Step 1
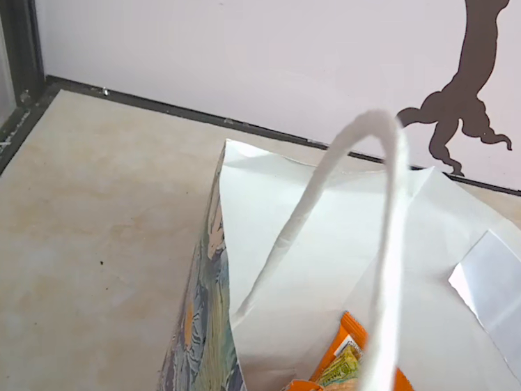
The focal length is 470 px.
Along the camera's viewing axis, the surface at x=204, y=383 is 16 centimetres out.
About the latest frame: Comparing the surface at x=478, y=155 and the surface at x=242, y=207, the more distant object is the surface at x=478, y=155.
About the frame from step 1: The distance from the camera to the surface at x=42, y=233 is 49 centimetres.
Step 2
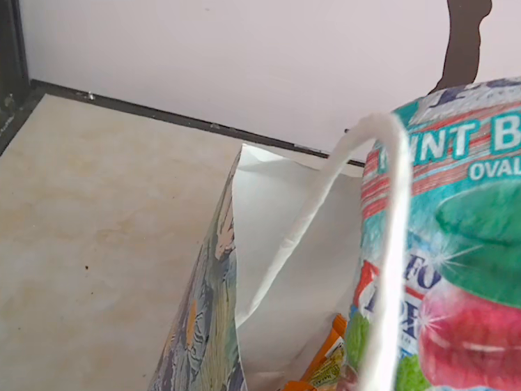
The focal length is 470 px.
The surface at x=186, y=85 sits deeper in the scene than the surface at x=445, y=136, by 55 centimetres.
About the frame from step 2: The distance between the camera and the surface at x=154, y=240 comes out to 52 centimetres.
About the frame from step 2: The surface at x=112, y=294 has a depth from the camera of 46 centimetres.
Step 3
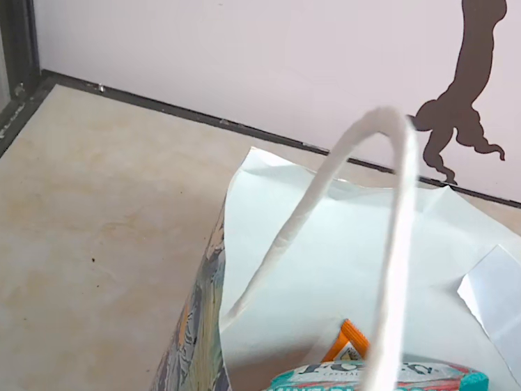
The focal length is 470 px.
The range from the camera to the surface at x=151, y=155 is 60 centimetres.
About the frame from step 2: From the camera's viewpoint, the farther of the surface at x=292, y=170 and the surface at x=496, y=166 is the surface at x=292, y=170.
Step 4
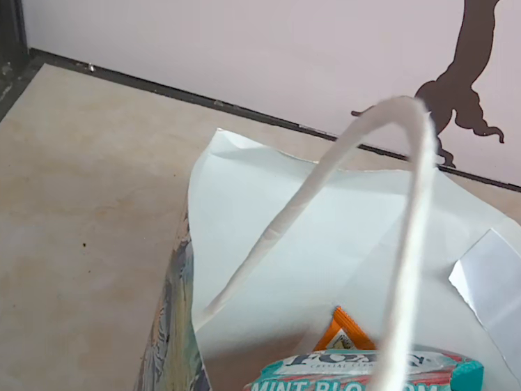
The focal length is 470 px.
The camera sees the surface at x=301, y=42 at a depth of 64 centimetres.
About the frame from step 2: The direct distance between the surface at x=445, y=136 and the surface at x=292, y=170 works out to 9 centimetres.
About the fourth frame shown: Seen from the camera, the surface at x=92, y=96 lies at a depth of 62 centimetres.
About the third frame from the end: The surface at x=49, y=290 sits 45 centimetres from the camera.
